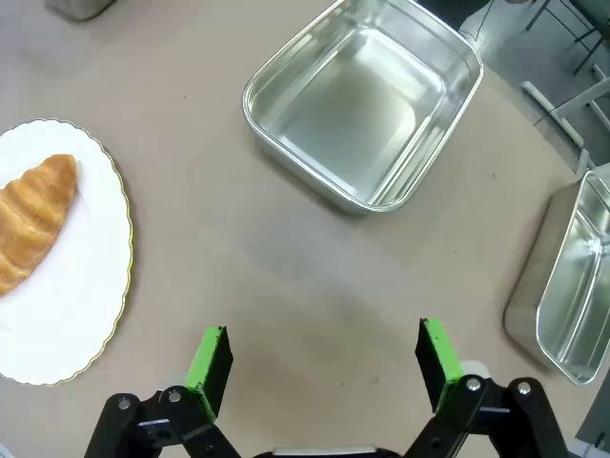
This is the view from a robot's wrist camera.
the bread at x=32, y=220 observed depth: 196 millimetres
the spot at pixel x=363, y=247 observed depth: 258 millimetres
the spot at pixel x=580, y=348 observed depth: 268 millimetres
the spot at pixel x=578, y=106 observed depth: 1190 millimetres
the spot at pixel x=61, y=161 observed depth: 210 millimetres
the spot at pixel x=349, y=72 observed depth: 273 millimetres
